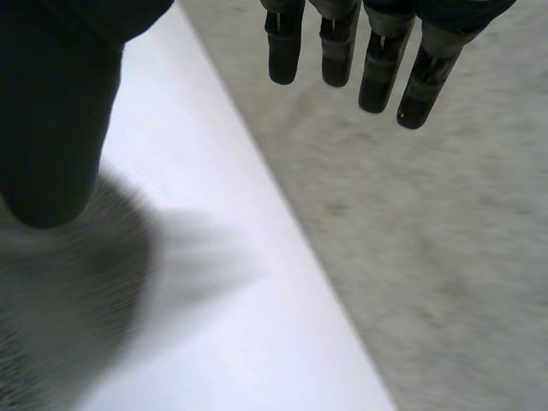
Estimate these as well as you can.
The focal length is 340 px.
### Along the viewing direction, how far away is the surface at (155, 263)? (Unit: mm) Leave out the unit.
247

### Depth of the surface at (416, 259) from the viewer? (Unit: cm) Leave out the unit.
49.6

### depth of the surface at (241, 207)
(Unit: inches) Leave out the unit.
16.5

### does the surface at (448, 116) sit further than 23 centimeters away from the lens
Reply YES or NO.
YES

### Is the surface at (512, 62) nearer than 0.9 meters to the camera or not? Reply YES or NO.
YES

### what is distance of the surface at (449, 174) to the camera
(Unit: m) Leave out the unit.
0.481

